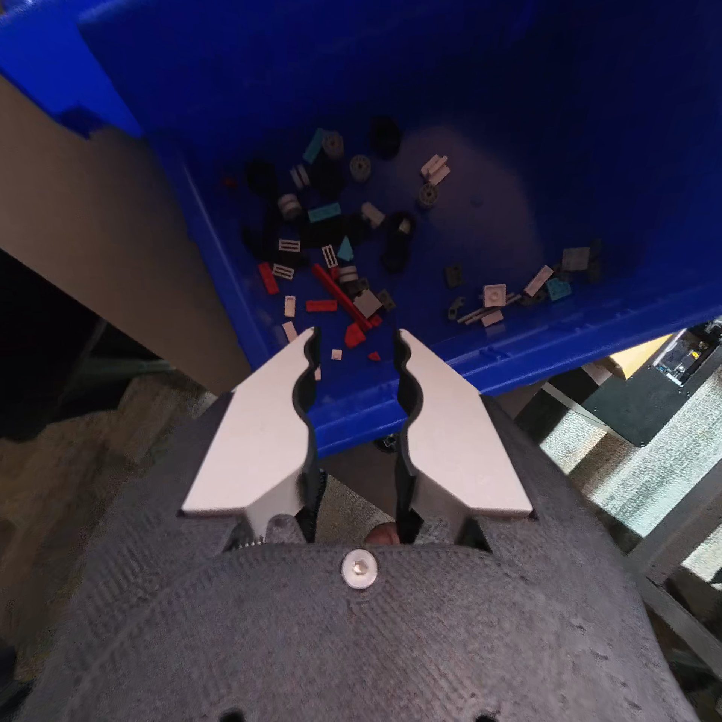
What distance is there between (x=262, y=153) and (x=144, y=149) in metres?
0.089

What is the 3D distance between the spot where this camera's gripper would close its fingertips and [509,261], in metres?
0.156

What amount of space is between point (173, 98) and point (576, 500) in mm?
248

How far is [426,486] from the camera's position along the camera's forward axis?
6.9 centimetres

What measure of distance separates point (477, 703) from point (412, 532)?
0.176 metres

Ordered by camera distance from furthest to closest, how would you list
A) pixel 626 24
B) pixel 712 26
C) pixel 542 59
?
pixel 542 59 → pixel 626 24 → pixel 712 26

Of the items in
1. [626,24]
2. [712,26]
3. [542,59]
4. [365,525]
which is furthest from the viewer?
[365,525]

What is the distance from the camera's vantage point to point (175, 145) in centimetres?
17.9

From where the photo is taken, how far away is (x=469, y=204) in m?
0.228

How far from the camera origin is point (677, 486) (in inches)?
46.32

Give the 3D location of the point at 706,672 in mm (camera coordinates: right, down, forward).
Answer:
(1073, 968, 940)

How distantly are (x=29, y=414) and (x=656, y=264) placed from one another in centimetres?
58.3

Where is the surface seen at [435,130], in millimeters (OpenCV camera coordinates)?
(54, -167, 220)

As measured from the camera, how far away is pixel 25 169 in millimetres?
227

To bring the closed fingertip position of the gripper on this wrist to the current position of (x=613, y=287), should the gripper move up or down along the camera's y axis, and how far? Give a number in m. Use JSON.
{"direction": "up", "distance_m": 0.038}

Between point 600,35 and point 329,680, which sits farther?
point 600,35

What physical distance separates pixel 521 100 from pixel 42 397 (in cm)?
51.7

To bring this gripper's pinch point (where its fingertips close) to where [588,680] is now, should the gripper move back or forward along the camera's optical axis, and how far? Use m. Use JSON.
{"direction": "back", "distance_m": 0.113}

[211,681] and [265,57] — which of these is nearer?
[211,681]

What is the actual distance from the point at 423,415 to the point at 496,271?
0.635 ft

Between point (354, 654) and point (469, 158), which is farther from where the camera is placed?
point (469, 158)

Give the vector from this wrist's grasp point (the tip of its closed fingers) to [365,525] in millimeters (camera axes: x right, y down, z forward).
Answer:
(18, 639, 996)

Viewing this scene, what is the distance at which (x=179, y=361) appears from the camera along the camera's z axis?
0.252m

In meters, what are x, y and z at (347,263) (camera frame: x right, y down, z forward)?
(-0.011, -0.076, 0.235)

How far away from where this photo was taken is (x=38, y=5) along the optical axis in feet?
0.399

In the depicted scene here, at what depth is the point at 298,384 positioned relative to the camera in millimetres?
98

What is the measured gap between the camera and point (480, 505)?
0.065m
